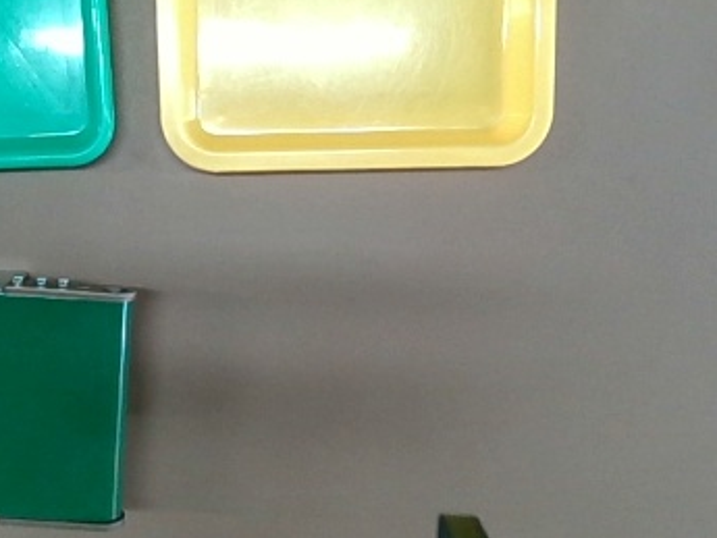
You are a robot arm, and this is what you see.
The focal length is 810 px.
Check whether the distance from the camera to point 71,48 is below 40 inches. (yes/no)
yes
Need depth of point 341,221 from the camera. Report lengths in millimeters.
roughly 576 millimeters
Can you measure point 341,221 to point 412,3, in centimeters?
roughly 15.9 centimeters
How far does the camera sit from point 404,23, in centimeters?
roughly 55.9 centimeters
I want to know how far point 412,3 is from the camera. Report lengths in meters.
roughly 0.557 meters
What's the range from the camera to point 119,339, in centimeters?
roughly 50.6 centimeters
